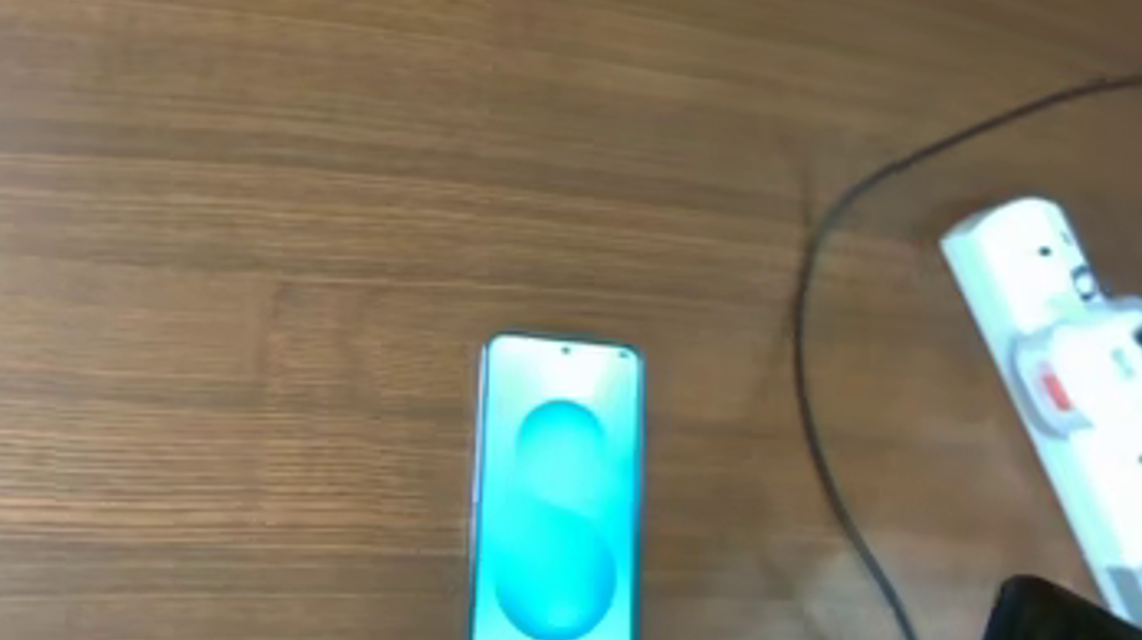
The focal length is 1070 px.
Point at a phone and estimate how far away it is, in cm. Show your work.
Position in the image: (559, 398)
Endpoints: (474, 520), (638, 526)
Size in pixels = sqrt((638 - 474)**2 + (526 - 520)**2) = 164 px
Actual size ~ 6.8 cm
Distance from the camera = focal length * actual size / size in pixels = 1070 * 6.8 / 164 = 44.4 cm
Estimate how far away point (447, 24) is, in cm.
47.2
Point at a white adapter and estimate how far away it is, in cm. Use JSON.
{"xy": [1084, 372], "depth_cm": 46.5}
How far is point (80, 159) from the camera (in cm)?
41.2
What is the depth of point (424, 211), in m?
0.449
